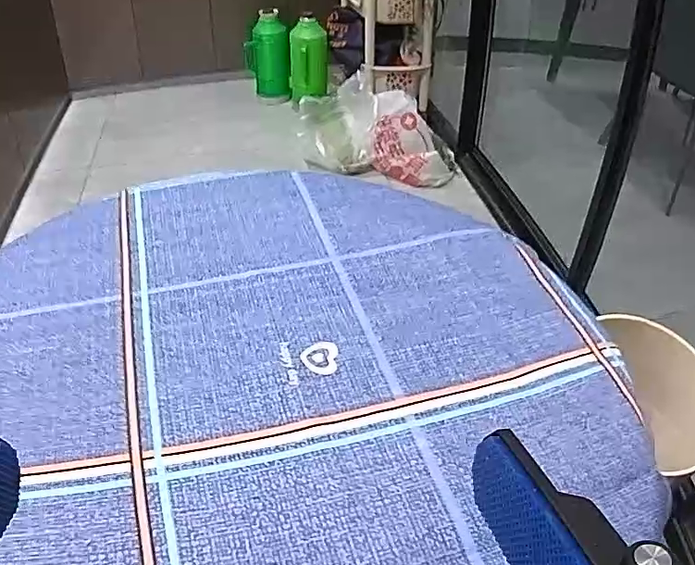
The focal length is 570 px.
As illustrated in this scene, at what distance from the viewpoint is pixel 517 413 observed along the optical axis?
34.3 centimetres

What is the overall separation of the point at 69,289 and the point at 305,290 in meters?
0.187

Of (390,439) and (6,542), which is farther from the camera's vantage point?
(390,439)

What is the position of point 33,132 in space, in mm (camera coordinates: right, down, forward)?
(-1038, -514, 1653)

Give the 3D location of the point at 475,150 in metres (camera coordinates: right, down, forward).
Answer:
(0.403, -0.403, 1.701)

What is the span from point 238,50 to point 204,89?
0.214m

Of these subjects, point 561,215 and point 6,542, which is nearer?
point 6,542

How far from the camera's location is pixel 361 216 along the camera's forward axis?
19.59 inches

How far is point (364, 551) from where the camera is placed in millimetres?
271

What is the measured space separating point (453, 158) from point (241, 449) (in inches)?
59.89

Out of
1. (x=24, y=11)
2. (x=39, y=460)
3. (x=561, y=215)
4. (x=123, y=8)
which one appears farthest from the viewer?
(x=123, y=8)

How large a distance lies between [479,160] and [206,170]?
2.713 feet

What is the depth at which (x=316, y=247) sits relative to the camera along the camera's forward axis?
463 millimetres

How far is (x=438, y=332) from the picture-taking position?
39.8 centimetres

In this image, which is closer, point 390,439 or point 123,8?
point 390,439

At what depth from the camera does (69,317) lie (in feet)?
1.271

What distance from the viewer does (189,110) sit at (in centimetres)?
196.7

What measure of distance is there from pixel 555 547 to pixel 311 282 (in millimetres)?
359

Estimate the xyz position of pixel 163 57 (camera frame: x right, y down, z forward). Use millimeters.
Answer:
(-720, -918, 2088)

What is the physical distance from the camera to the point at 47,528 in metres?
0.259

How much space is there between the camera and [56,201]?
59.78 inches

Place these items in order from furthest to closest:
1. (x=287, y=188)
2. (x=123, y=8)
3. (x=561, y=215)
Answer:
(x=123, y=8) → (x=561, y=215) → (x=287, y=188)

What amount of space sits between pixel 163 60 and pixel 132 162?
2.171ft
